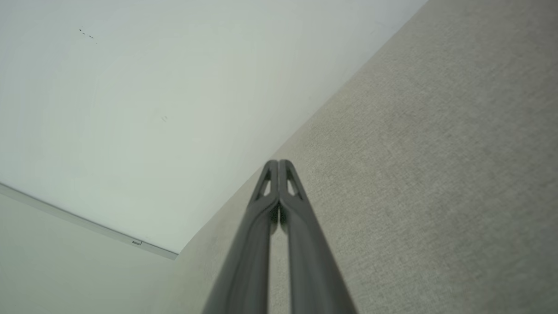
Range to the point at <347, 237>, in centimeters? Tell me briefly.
Around 21.0 centimetres.
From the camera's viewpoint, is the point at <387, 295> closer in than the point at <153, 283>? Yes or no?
Yes
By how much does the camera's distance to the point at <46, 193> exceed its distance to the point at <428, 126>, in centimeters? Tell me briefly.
59.5 centimetres behind.
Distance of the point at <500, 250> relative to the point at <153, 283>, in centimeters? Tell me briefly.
Close to 118.5 centimetres.
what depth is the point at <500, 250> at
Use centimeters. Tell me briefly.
Looks like 12.7 centimetres.
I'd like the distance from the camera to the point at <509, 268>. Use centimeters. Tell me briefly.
12.0 centimetres from the camera.
